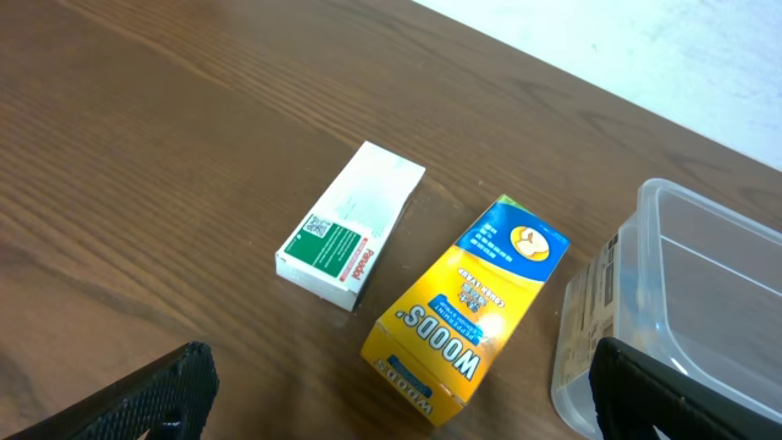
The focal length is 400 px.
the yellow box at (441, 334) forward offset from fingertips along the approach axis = 8.2cm
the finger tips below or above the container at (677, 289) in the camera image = Below
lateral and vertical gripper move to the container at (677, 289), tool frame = Right by 17.3cm, down by 7.1cm
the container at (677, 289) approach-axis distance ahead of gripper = 12.7cm
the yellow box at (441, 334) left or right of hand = Right
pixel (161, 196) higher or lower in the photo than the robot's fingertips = Higher
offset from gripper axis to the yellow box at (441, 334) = Right by 2.4cm, down by 6.6cm
